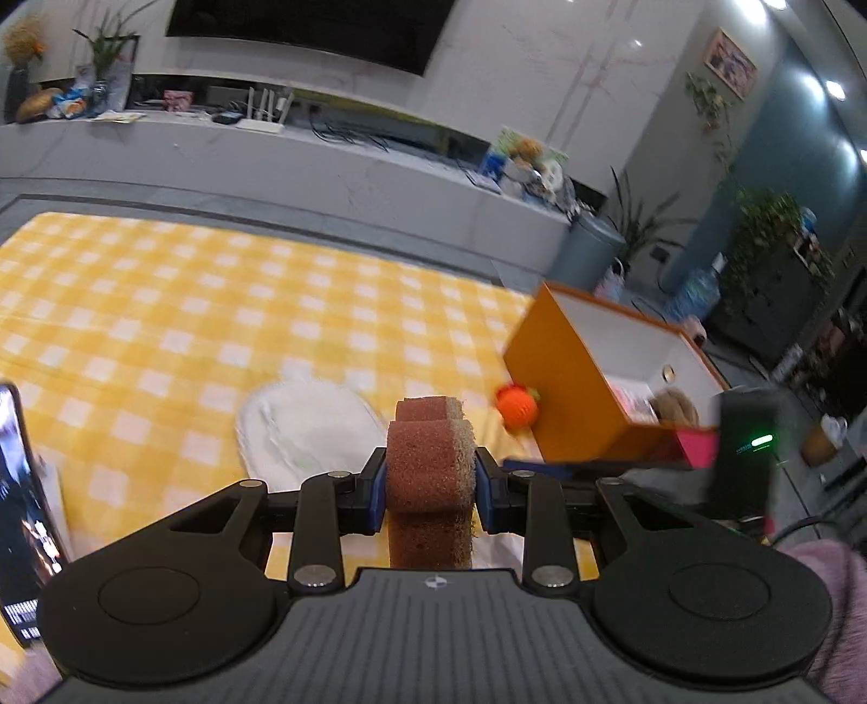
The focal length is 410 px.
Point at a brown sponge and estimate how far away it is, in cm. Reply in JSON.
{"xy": [428, 455], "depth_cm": 12.7}
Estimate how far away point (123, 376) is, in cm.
28.6
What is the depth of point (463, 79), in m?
1.499
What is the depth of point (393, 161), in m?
1.537
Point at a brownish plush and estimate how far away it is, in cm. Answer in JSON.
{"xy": [672, 406], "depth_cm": 43.9}
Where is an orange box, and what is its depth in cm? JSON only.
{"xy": [576, 345], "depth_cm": 38.7}
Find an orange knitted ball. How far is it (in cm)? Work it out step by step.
Location: (519, 409)
Edges: (509, 388), (526, 427)
Span in pixels = sqrt((526 - 509)^2 + (427 - 388)^2) = 43 px
Actual span ≈ 4.5 cm
Depth = focal length * actual span / span in pixels = 410 * 4.5 / 43 = 42.9 cm
